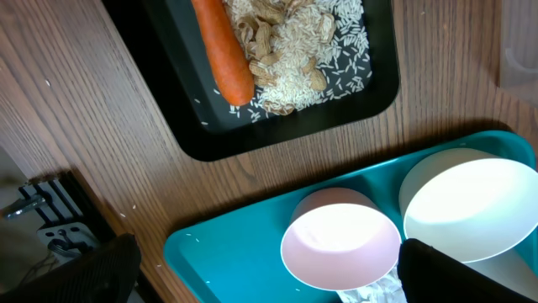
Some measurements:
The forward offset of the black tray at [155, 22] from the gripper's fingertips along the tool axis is 0.18 meters.
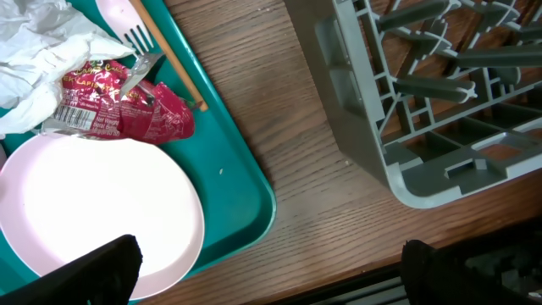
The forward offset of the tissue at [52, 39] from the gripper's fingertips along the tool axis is 0.13 meters.
